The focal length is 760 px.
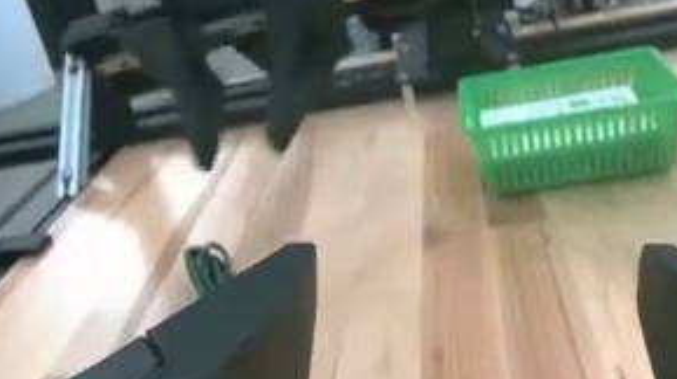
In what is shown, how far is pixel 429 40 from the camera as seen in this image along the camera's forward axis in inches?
29.65

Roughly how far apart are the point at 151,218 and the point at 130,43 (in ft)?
0.880

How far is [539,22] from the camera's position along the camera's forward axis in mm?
826

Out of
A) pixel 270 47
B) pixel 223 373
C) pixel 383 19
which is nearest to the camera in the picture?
pixel 223 373

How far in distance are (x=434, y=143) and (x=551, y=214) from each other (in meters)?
0.168

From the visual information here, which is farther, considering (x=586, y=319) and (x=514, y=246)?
(x=514, y=246)

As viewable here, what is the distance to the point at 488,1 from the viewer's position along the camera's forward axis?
0.764m

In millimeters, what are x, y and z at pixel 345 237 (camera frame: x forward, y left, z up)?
(526, -6, -32)

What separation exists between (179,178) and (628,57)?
1.315 feet

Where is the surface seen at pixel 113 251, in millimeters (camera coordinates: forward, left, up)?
(596, 168, -46)

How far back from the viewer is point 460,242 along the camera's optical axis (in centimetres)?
48.2

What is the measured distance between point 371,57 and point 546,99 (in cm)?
33.2

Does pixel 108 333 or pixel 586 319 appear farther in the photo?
pixel 108 333

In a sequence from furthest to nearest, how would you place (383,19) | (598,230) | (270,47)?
(598,230) → (383,19) → (270,47)

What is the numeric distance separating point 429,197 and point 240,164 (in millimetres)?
213

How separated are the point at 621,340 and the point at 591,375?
0.029 metres

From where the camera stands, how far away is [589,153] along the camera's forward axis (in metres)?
0.494

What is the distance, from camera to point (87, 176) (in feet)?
2.474

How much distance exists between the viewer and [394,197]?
1.846 ft

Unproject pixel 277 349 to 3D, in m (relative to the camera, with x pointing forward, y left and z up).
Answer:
(0.086, 0.006, -0.018)

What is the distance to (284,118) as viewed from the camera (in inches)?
14.18

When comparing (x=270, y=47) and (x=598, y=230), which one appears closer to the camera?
(x=270, y=47)

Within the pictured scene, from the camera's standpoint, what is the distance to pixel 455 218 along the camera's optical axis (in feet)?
1.678
